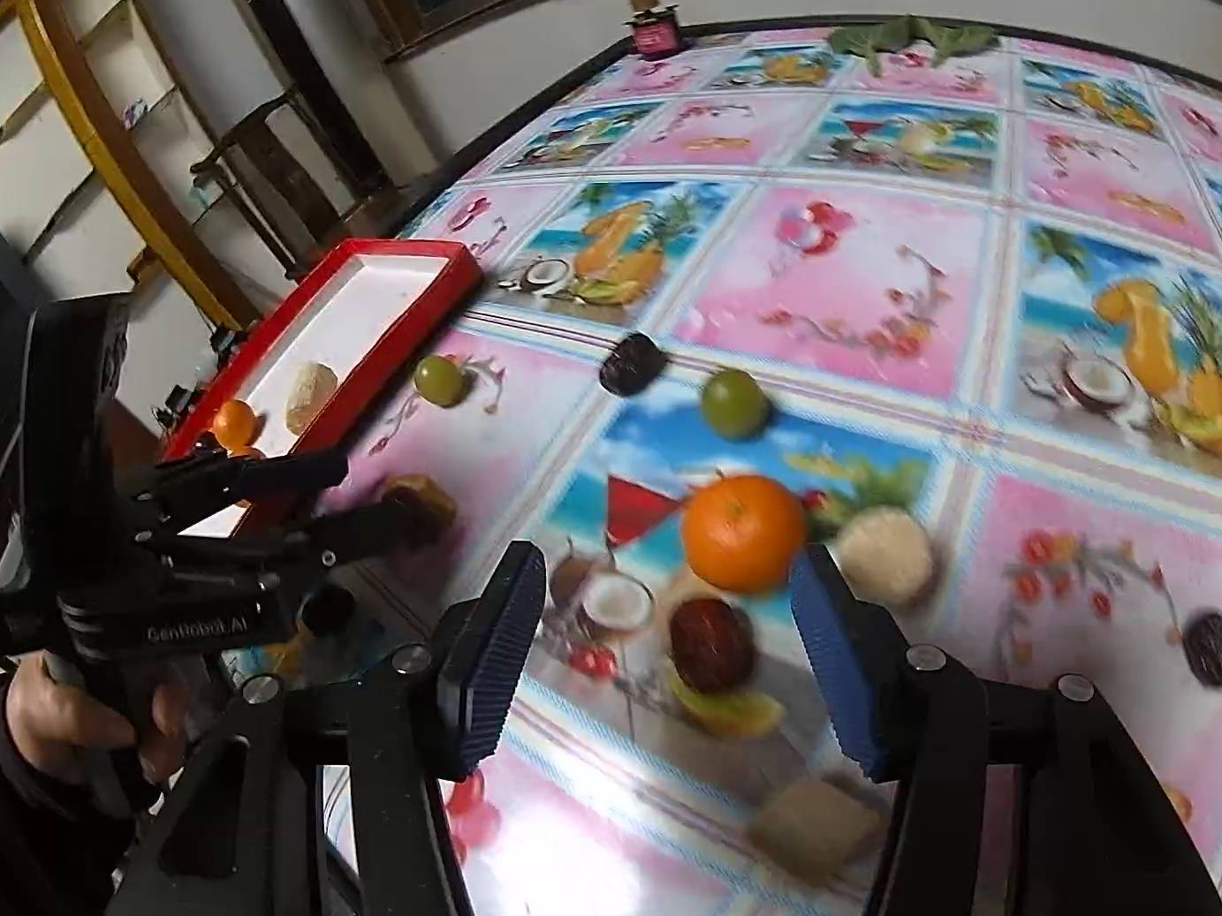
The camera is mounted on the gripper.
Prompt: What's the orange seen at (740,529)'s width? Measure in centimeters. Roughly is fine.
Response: 4 centimeters wide.

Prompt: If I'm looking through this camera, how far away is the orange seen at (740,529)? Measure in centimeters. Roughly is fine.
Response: Its depth is about 15 centimeters.

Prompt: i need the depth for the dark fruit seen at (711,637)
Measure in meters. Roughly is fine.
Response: Approximately 0.14 meters.

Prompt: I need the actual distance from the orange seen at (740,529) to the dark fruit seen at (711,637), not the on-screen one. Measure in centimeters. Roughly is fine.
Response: approx 3 centimeters

